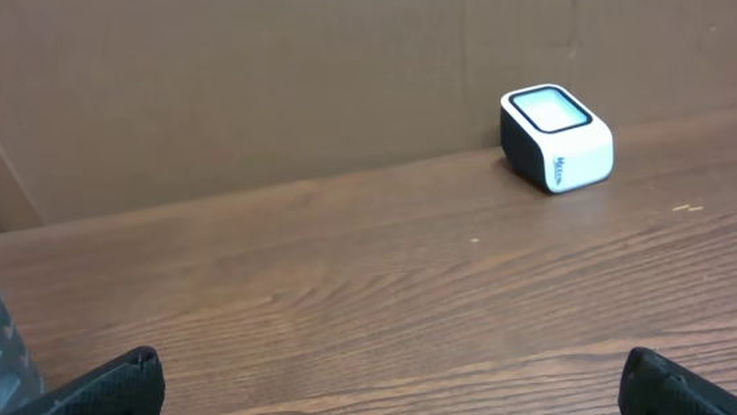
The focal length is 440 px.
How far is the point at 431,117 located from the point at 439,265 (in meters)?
0.278

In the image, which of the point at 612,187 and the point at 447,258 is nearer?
the point at 447,258

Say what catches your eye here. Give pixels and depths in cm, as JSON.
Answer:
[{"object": "brown cardboard wall", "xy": [289, 67], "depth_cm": 58.0}]

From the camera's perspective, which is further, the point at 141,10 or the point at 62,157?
the point at 62,157

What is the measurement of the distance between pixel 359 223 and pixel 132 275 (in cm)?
25.1

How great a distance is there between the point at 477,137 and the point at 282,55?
0.952ft

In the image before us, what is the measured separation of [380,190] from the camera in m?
0.560

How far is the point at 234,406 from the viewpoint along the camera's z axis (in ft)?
0.991

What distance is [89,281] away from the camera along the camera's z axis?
47.9 cm

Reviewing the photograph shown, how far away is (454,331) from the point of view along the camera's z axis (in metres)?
0.329

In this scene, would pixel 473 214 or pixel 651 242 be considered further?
pixel 473 214

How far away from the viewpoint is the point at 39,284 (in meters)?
0.491

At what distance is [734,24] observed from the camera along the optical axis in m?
0.571

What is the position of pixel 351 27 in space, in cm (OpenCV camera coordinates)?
(-2.2, -22.8, 55.8)

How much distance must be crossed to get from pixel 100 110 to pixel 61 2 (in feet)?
0.437

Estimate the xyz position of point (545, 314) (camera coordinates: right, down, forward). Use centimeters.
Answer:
(13.6, 8.2, 32.7)

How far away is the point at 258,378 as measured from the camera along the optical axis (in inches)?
12.60

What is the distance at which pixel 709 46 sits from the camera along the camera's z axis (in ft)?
1.910
